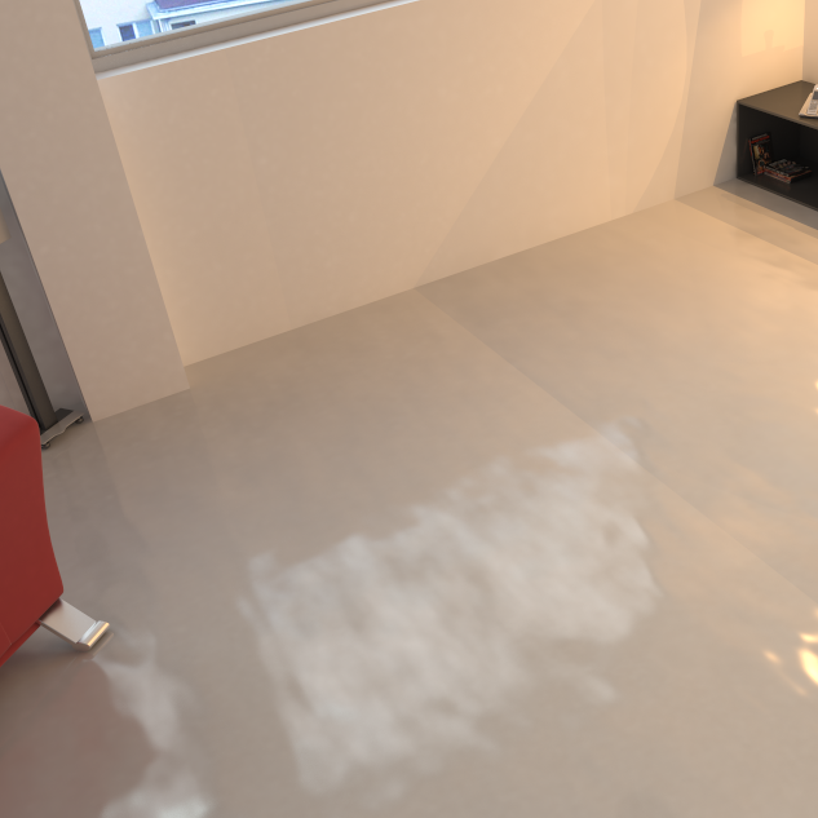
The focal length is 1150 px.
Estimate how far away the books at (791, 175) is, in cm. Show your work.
Edges: (763, 173), (811, 173)
Physical size ≈ 23.9 cm
Apparent size = 811 - 763 = 48 px
Depth = focal length × physical size / apparent size = 1150 × 23.9 / 48 = 572.6 cm
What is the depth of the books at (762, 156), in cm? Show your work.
Edges: (758, 134), (763, 173)
Physical size ≈ 19.4 cm
Apparent size = √((763 - 758)² + (173 - 134)²) = 39 px
Depth = focal length × physical size / apparent size = 1150 × 19.4 / 39 = 572.1 cm
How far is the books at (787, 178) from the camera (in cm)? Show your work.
Edges: (763, 173), (811, 174)
Physical size ≈ 24.0 cm
Apparent size = √((811 - 763)² + (174 - 173)²) = 48 px
Depth = focal length × physical size / apparent size = 1150 × 24.0 / 48 = 575.0 cm
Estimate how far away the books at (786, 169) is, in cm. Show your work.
Edges: (762, 168), (811, 173)
Physical size ≈ 24.6 cm
Apparent size = √((811 - 762)² + (173 - 168)²) = 49 px
Depth = focal length × physical size / apparent size = 1150 × 24.6 / 49 = 577.3 cm
